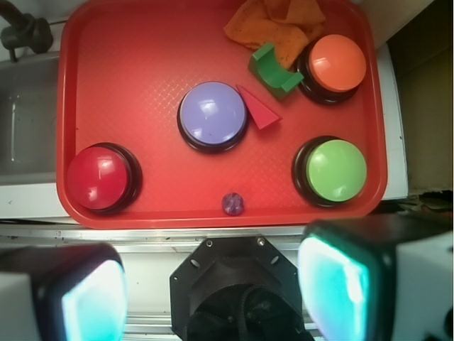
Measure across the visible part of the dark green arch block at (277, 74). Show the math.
Real size ≈ 6.3 cm
Opposite edges: (255, 52), (293, 90)
Size in the image = sqrt((293 - 255)^2 + (90 - 52)^2) = 54 px
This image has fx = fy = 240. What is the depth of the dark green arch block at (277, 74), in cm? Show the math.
Depth = focal length * real size / size in the image = 240 * 6.3 / 54 = 28.0 cm
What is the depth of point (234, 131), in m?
0.266
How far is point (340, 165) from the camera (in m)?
0.264
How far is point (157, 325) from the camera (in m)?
0.283
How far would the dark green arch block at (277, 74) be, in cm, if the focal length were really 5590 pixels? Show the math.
Depth = focal length * real size / size in the image = 5590 * 6.3 / 54 = 652.2 cm
